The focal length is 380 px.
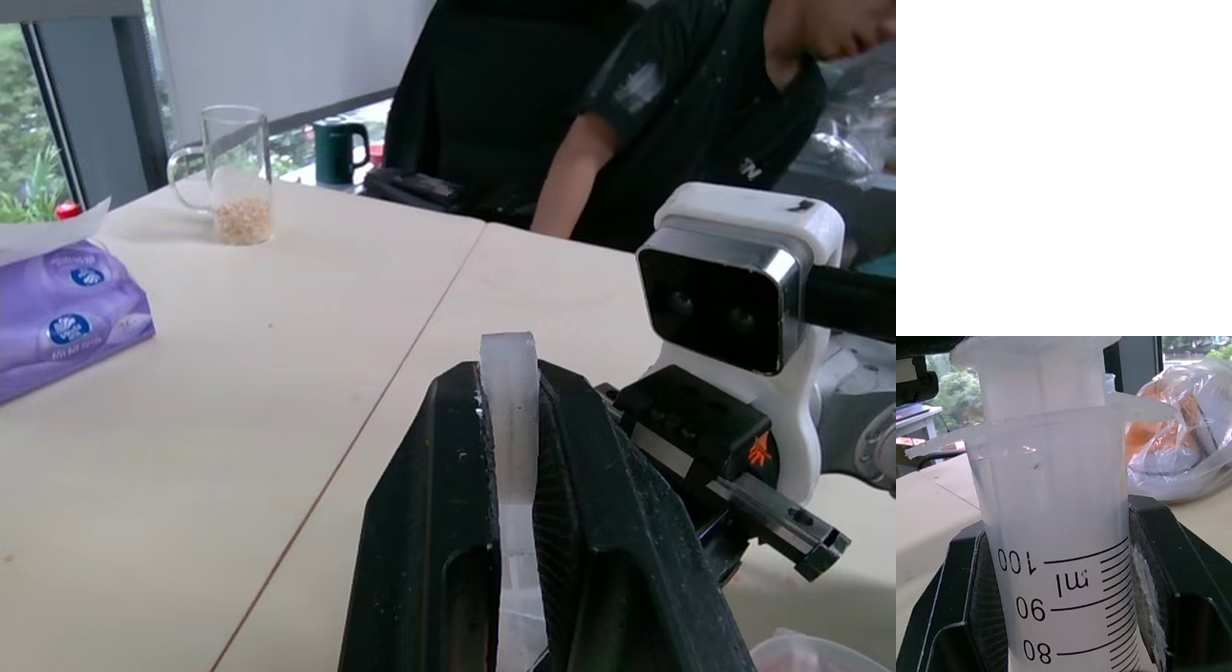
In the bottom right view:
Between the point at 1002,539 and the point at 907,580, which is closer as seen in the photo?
the point at 1002,539

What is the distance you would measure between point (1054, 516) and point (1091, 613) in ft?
0.07

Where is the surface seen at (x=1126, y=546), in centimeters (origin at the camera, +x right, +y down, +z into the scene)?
(1.3, 0.9, 8.2)

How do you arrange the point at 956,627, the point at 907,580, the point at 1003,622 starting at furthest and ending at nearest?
the point at 907,580
the point at 1003,622
the point at 956,627

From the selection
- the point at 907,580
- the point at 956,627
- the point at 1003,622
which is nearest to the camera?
the point at 956,627

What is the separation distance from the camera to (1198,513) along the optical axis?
0.33 meters

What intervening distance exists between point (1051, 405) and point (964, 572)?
3.6cm

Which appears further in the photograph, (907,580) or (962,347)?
(907,580)

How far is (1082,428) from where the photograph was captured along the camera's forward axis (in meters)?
0.07

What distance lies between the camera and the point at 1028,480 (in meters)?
0.07

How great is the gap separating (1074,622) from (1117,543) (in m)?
0.02

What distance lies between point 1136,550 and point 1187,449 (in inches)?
11.36

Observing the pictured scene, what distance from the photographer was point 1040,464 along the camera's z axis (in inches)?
2.84

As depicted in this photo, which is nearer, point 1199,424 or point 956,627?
point 956,627

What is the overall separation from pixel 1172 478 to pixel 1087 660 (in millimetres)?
284

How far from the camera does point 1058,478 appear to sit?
73mm

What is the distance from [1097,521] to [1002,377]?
3.3 centimetres

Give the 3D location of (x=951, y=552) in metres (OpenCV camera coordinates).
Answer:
(-0.024, 0.010, 0.077)

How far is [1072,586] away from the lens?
2.96 inches

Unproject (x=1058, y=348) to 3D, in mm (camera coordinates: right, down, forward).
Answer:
(-1, -28, 69)

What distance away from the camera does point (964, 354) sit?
6.9 centimetres

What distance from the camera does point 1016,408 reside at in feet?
0.24

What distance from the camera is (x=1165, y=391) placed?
38.3 cm
